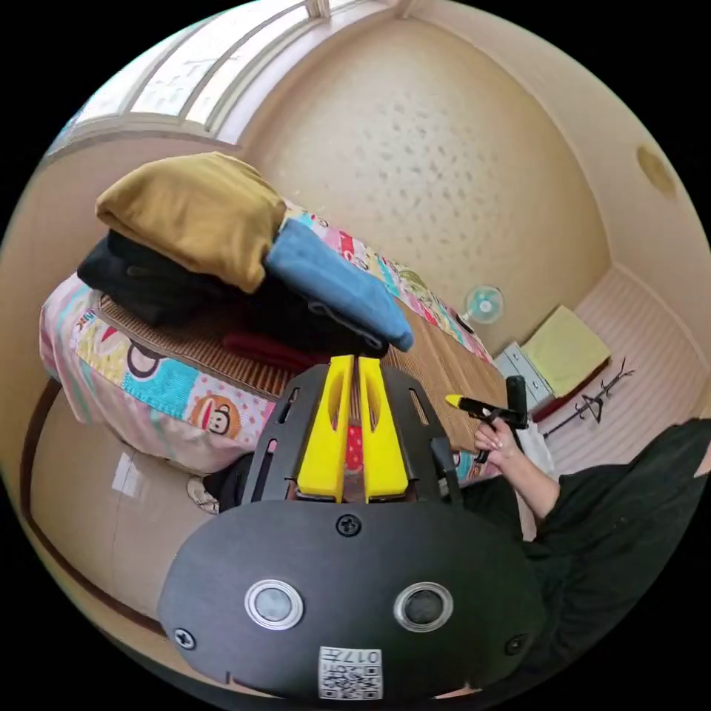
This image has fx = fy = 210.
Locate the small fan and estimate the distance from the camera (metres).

(483, 302), 2.01 meters

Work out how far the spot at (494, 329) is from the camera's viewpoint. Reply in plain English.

From the lens, the spot at (494, 329) is about 2.67 meters away.

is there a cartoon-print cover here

yes

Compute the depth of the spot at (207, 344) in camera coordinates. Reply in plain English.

Relative to the camera, the spot at (207, 344) sits at a depth of 0.36 meters.

